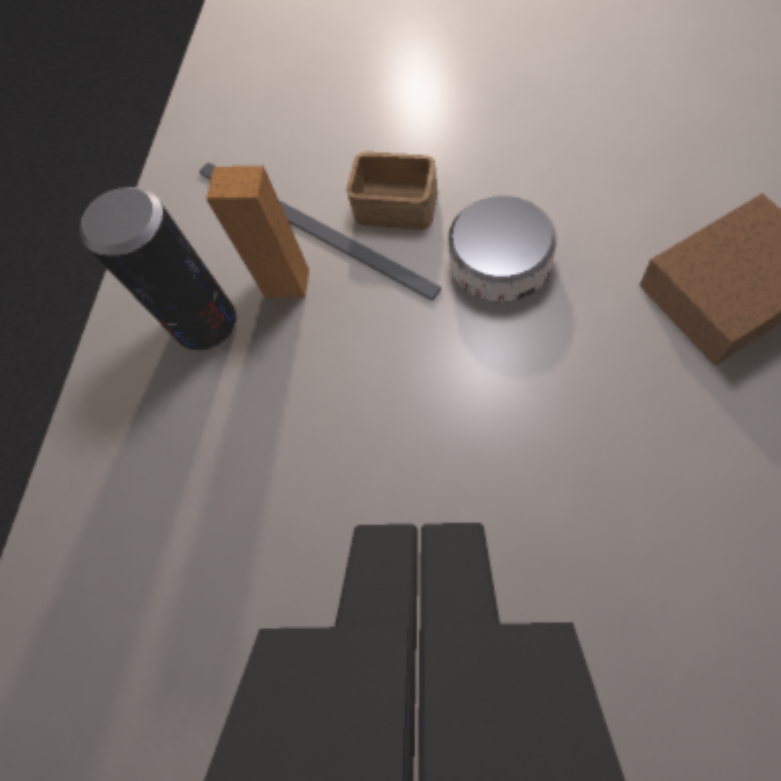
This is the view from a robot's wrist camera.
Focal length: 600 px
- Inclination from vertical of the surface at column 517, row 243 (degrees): 90
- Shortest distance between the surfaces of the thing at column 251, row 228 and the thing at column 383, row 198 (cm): 6.1
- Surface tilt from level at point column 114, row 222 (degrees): 0
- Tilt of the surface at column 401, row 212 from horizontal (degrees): 89
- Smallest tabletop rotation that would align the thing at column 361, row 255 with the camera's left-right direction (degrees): 36
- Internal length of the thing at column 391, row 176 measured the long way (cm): 6.2
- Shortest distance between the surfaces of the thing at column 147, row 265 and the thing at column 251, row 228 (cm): 2.5
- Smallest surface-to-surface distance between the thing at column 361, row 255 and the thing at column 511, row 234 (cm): 1.3
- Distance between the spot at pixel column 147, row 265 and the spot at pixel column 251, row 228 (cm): 7.4
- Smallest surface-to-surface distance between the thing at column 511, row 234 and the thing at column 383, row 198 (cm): 2.9
